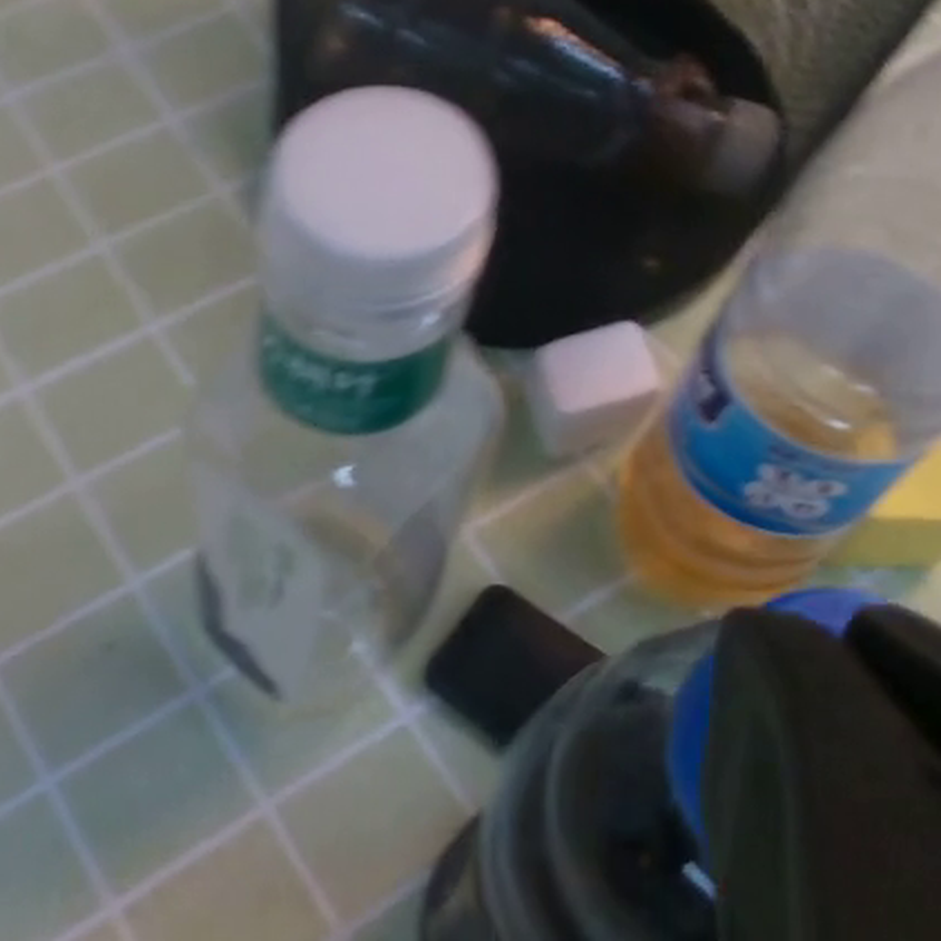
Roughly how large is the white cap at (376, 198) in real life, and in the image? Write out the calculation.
Real size ≈ 3.9 cm
Edge pixels: (266, 198), (496, 198)
Apparent size = 496 - 266 = 230 px
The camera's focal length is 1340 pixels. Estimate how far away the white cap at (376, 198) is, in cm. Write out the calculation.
Depth = focal length × real size / apparent size = 1340 × 3.9 / 230 = 22.7 cm
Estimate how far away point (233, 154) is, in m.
0.494
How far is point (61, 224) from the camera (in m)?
0.477
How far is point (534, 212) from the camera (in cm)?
46.0
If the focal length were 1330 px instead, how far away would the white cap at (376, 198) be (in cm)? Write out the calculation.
Depth = focal length × real size / apparent size = 1330 × 3.9 / 230 = 22.6 cm
